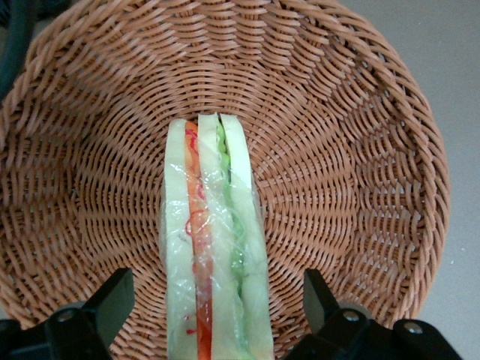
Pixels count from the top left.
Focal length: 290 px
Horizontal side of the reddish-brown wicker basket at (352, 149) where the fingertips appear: left
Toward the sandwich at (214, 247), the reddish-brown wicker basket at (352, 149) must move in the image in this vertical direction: down.
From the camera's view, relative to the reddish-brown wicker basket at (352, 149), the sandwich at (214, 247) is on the left.
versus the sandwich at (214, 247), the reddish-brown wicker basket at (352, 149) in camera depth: farther
